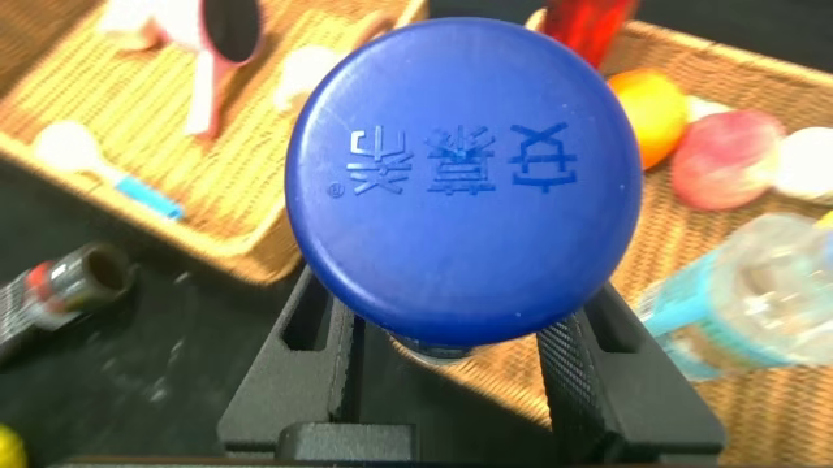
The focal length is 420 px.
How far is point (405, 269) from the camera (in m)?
0.062
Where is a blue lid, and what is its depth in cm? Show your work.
Pixel: (464, 168)
Endpoints: (301, 246), (625, 117)
Size in the image = √((625 - 301)² + (246 - 117)²) = 349 px
Physical size ≈ 5.7 cm
Distance from the camera = focal length × physical size / size in the image = 420 × 5.7 / 349 = 6.9 cm
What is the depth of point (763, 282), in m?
0.187
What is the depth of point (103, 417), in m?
0.307
